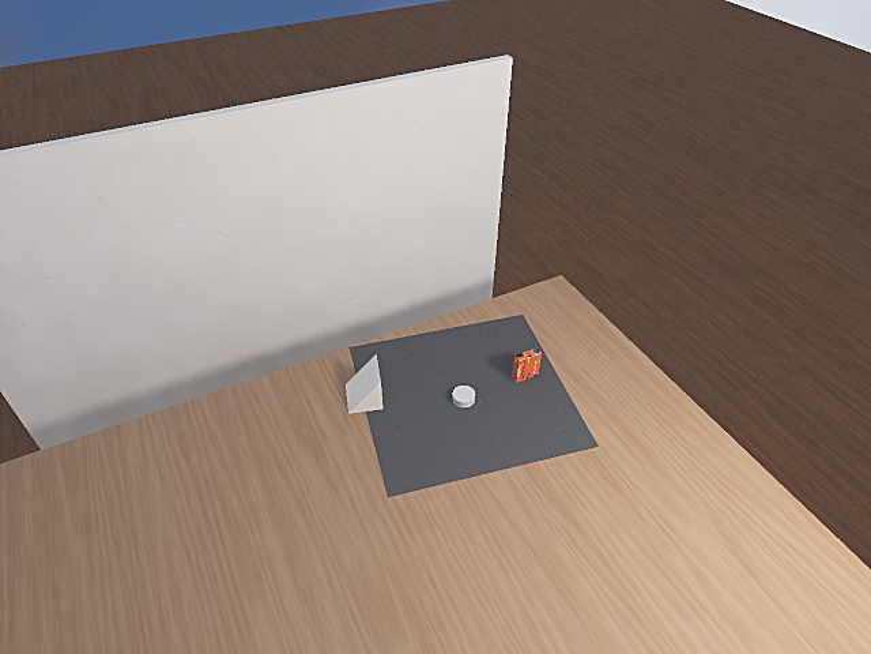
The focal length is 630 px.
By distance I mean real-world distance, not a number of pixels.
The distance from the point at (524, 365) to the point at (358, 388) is 30.5 centimetres.
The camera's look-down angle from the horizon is 43 degrees.
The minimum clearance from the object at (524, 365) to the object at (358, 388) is 24.8 centimetres.
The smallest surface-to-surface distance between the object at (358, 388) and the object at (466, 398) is 12.7 centimetres.
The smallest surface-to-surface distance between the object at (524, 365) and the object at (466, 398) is 8.6 centimetres.
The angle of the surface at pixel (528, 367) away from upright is 0 degrees.
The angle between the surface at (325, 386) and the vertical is 90 degrees.
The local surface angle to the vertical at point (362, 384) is 41 degrees.
